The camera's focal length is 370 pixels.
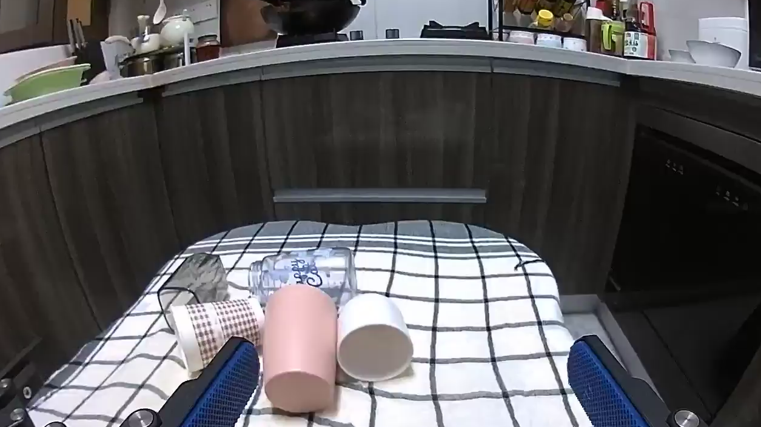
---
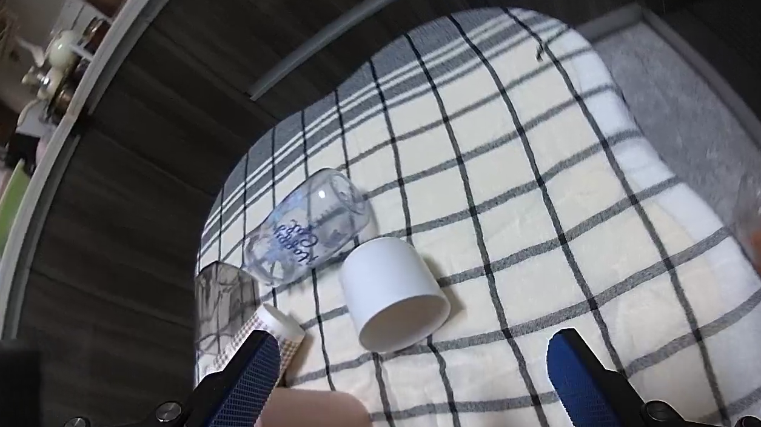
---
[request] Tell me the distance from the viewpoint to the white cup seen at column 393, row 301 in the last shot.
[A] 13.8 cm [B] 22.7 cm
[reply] B
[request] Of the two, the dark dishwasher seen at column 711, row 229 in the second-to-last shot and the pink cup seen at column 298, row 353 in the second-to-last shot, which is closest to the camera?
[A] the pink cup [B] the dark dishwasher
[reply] A
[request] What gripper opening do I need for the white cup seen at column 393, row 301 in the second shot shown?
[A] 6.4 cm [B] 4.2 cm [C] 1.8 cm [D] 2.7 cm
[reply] A
